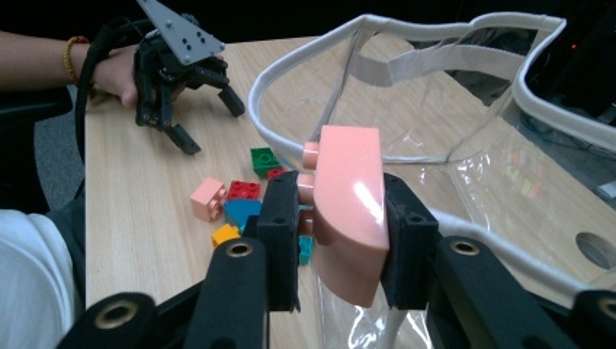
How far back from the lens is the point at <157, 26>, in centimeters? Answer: Looks like 29.9 cm.
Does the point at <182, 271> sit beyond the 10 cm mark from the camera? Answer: yes
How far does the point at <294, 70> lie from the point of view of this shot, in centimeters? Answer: 53.7 cm from the camera.
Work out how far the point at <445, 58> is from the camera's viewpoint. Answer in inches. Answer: It's roughly 11.4 in from the lens.
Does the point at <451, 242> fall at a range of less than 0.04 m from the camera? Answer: no
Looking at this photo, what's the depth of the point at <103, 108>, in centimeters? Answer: 41.6 cm.
